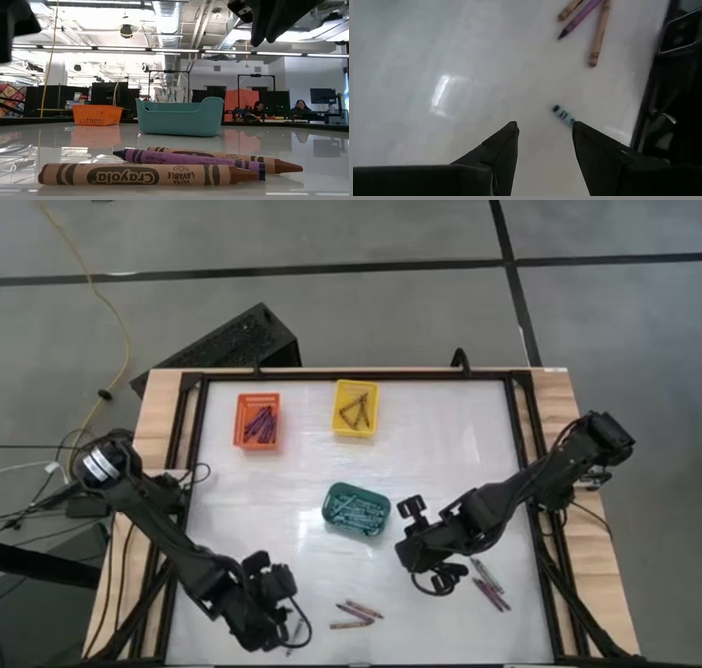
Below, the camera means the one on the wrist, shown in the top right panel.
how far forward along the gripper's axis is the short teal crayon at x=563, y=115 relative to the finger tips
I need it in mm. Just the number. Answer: 75
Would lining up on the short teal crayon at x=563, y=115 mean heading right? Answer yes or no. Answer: yes
